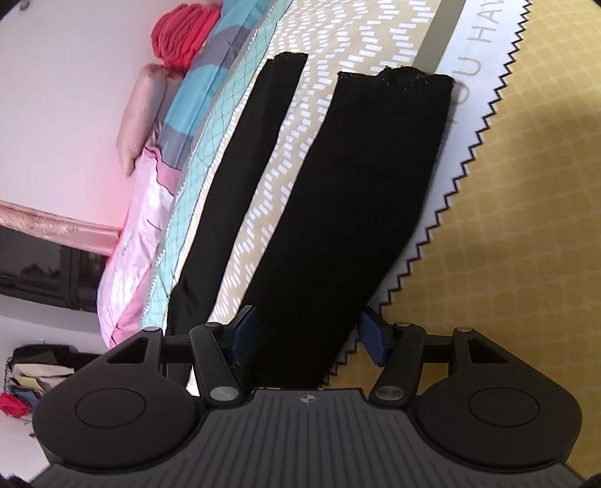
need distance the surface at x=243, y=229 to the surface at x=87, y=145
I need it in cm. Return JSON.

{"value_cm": 144}

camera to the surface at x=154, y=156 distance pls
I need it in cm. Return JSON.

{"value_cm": 96}

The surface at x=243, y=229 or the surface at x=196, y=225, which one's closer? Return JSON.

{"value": "surface at x=243, y=229"}

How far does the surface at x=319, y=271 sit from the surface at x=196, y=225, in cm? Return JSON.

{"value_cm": 30}

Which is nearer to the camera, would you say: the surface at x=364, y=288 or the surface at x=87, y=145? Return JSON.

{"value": "surface at x=364, y=288"}

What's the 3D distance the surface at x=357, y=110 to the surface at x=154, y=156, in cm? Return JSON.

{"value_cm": 106}

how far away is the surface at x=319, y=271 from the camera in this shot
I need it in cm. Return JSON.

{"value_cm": 17}

